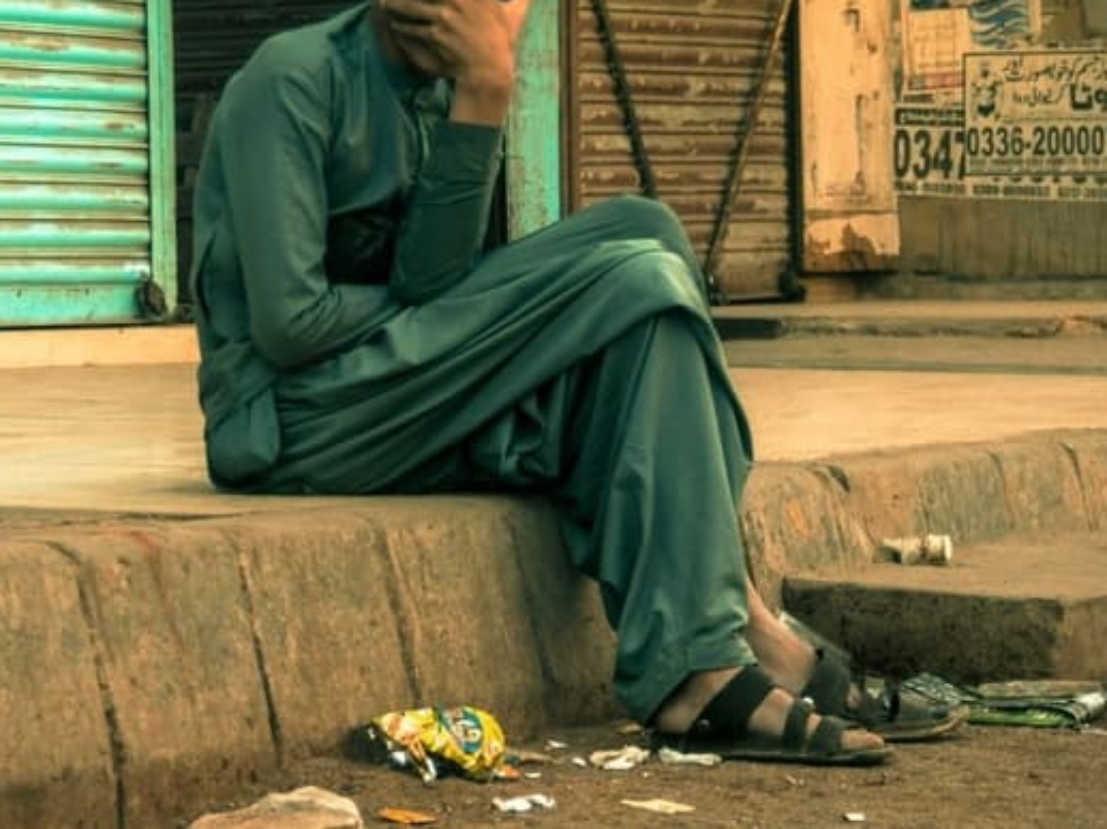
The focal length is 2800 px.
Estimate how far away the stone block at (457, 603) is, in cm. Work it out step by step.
Opposite edges: (468, 499), (513, 735)
True size ≈ 34.8 cm
Size in the image = √((513 - 468)² + (735 - 499)²) = 240 px
Distance = focal length × true size / size in the image = 2800 × 34.8 / 240 = 406.0 cm
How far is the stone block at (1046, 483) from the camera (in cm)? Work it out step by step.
Opposite edges: (1029, 437), (1053, 529)
True size ≈ 18.8 cm
Size in the image = √((1053 - 1029)² + (529 - 437)²) = 95 px
Distance = focal length × true size / size in the image = 2800 × 18.8 / 95 = 554.1 cm
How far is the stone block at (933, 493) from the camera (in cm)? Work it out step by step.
Opposite edges: (852, 500), (1004, 485)
True size ≈ 28.6 cm
Size in the image = √((1004 - 852)² + (500 - 485)²) = 153 px
Distance = focal length × true size / size in the image = 2800 × 28.6 / 153 = 523.4 cm
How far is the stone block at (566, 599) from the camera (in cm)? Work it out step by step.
Opposite edges: (543, 502), (588, 723)
True size ≈ 34.3 cm
Size in the image = √((588 - 543)² + (723 - 502)²) = 226 px
Distance = focal length × true size / size in the image = 2800 × 34.3 / 226 = 425.0 cm
